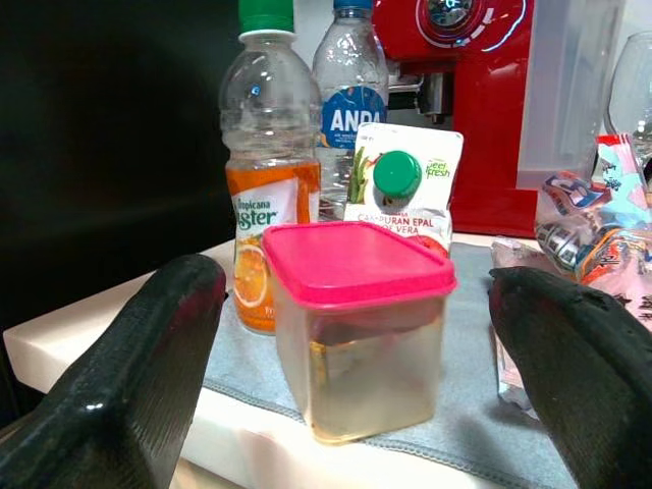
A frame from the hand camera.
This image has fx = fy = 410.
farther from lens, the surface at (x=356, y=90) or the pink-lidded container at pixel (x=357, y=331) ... surface at (x=356, y=90)
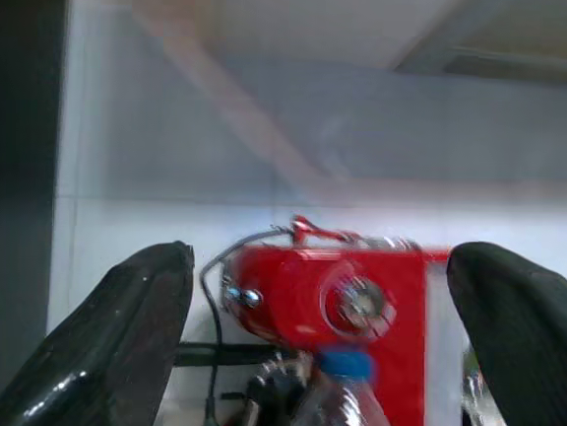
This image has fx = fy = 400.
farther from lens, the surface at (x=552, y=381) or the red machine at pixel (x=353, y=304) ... red machine at pixel (x=353, y=304)
